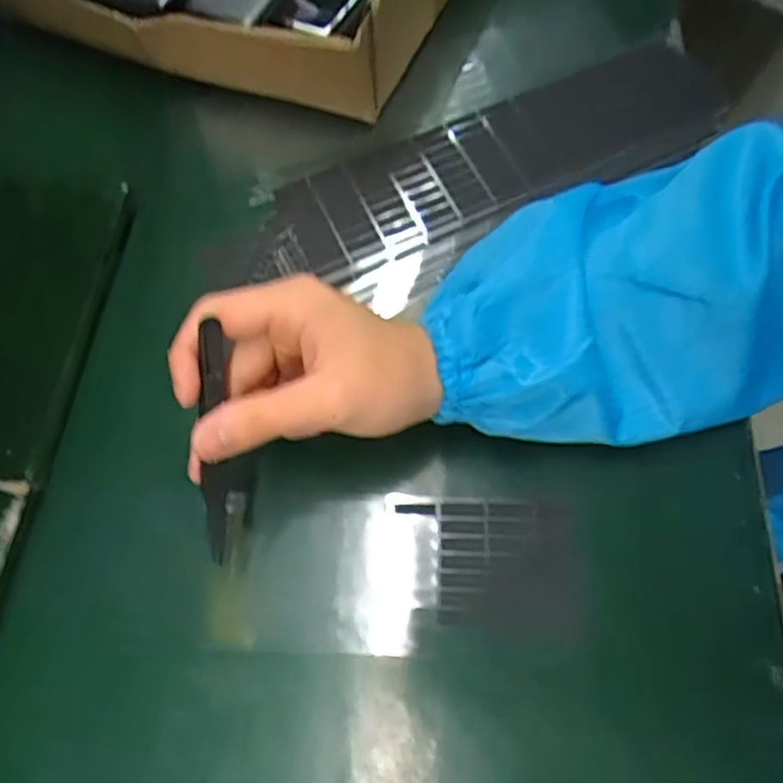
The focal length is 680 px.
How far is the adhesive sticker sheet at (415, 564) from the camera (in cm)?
33.8
